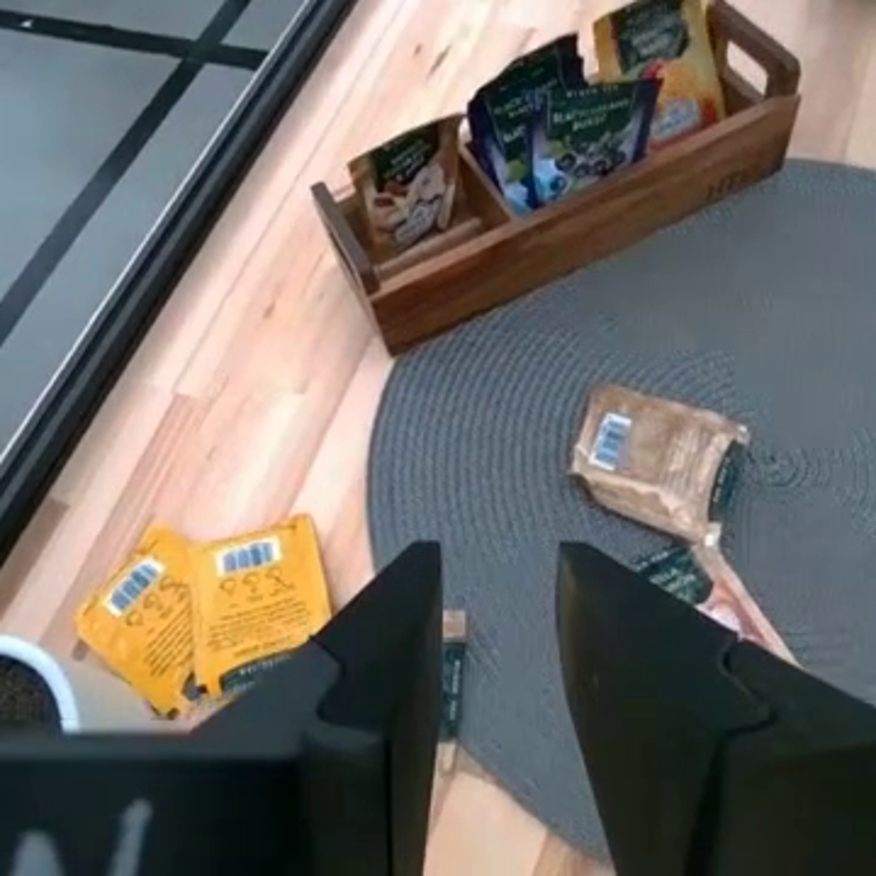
Q1. How far does the TCP still need to travel forward to reach the level of the tan packet at column 658, row 448?
A1. 24.3 cm

Q2. How far is the dark packet at column 594, row 120 from where the fingertips are?
A2. 31.2 cm

Q3. need the TCP aimed at the wooden tray at column 502, row 254, camera frame up or down?
A3. up

Q4. does the gripper's pointing line pass within 5 cm of the tan packet at column 658, row 448
True or false?
A4. false

Q5. Along the approach vector, what's the offset from the TCP to the wooden tray at column 502, row 254?
A5. 30.2 cm

Q6. Should the hand be moved left or right to match up with the wooden tray at column 502, row 254?
A6. right

